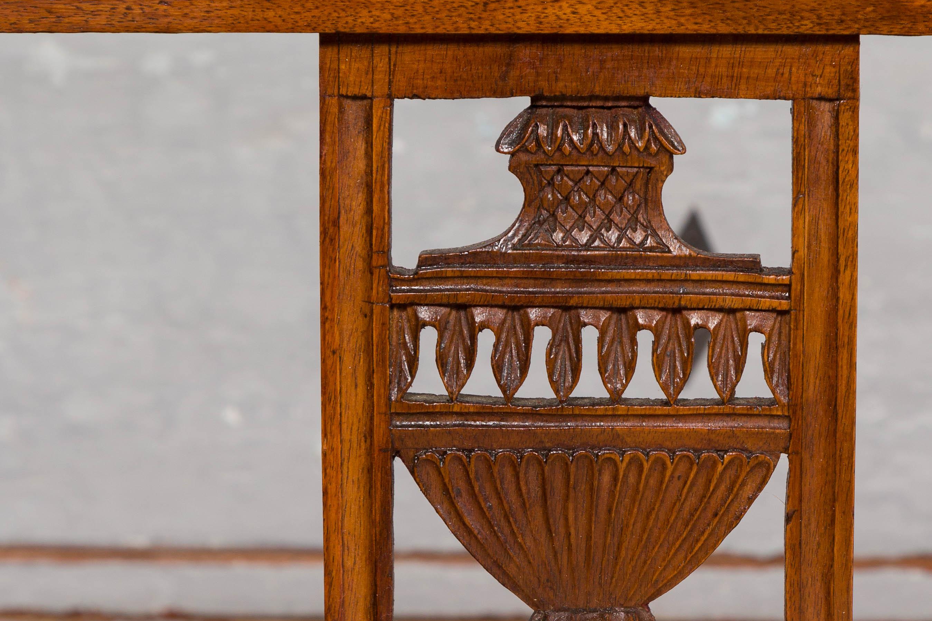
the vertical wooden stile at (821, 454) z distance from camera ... 57.3 centimetres.
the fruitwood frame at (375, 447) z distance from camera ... 57.0 centimetres.
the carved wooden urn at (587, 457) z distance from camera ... 56.7 centimetres.
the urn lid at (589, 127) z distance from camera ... 57.7 centimetres.
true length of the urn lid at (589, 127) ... 4.3 centimetres.
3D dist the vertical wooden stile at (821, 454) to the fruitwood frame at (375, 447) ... 11.0 centimetres.
